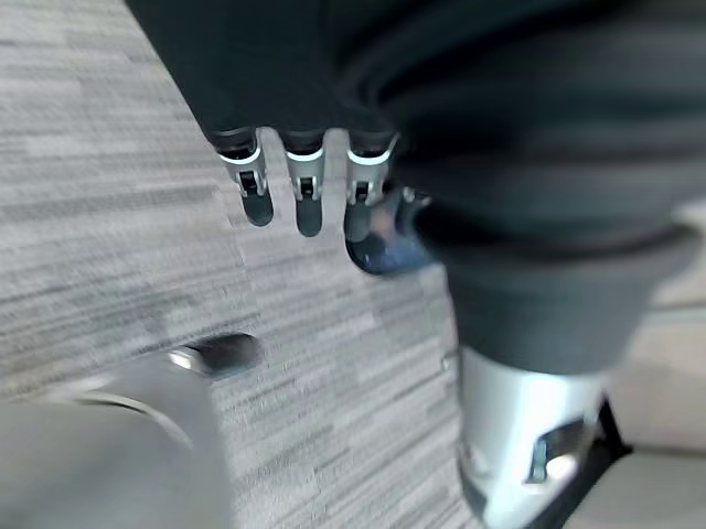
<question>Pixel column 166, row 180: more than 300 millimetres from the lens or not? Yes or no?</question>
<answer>yes</answer>
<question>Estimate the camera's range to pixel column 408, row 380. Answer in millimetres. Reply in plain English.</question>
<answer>In this image, the depth of pixel column 408, row 380 is roughly 761 millimetres.</answer>
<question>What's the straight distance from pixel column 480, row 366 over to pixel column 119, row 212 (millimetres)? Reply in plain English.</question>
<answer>The 3D distance between pixel column 480, row 366 and pixel column 119, row 212 comes to 605 millimetres.</answer>
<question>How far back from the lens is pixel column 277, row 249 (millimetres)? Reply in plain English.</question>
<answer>Relative to the camera, pixel column 277, row 249 sits at a depth of 639 millimetres.</answer>
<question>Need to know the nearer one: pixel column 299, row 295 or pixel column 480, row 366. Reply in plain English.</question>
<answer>Of pixel column 480, row 366 and pixel column 299, row 295, the one nearer the lens is pixel column 480, row 366.</answer>
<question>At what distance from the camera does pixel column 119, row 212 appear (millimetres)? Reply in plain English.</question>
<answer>The distance from the camera to pixel column 119, row 212 is 520 millimetres.</answer>
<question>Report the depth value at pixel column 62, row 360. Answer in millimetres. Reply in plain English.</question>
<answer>Pixel column 62, row 360 appears at a camera distance of 464 millimetres.</answer>
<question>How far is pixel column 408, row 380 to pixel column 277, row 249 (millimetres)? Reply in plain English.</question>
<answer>Measured in 3D, the distance from pixel column 408, row 380 to pixel column 277, row 249 is 399 millimetres.</answer>
